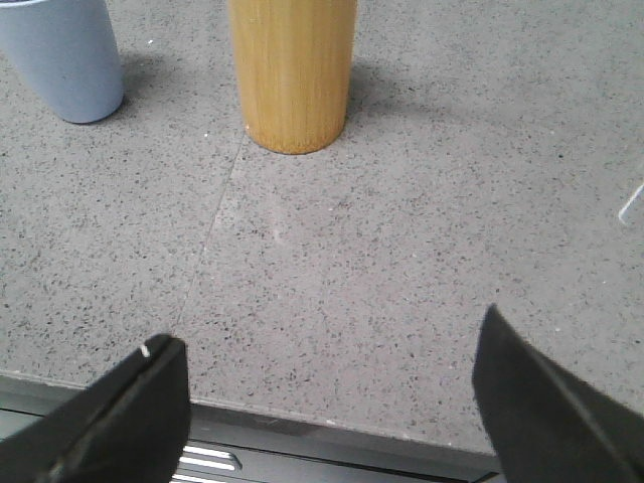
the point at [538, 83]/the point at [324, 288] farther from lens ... the point at [538, 83]
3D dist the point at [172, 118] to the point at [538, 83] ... 12 inches
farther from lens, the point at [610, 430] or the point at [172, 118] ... the point at [172, 118]
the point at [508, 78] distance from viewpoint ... 17 inches
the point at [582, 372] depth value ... 11 inches
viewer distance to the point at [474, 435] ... 10 inches
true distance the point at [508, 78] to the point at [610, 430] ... 16 inches
